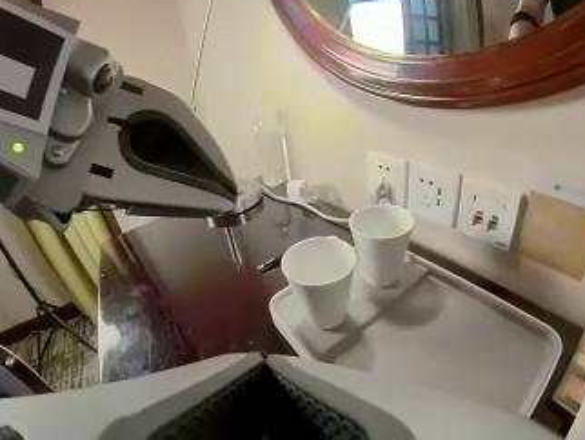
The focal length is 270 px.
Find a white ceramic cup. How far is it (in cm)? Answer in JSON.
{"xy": [320, 264], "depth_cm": 33.2}
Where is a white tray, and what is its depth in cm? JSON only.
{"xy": [436, 331], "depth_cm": 28.3}
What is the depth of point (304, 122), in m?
0.643
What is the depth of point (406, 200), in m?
0.452
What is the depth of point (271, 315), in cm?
38.3
